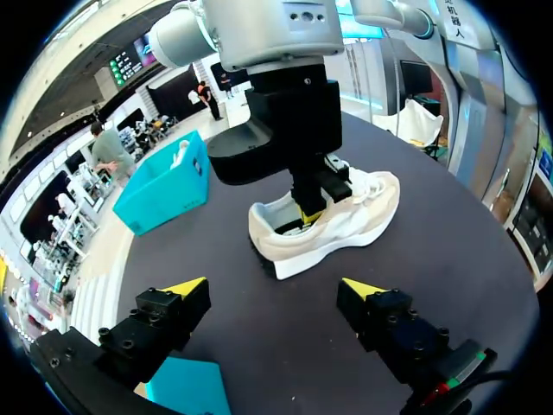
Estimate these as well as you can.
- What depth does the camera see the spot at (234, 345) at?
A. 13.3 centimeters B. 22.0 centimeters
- B
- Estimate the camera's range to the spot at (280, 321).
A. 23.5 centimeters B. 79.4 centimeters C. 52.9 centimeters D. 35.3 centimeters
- A
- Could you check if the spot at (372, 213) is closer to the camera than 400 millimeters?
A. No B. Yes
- B
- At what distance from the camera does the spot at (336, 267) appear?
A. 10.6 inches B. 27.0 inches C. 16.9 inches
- A
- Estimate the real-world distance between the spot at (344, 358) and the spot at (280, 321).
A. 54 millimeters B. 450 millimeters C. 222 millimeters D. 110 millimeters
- D
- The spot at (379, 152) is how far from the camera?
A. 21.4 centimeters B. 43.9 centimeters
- B
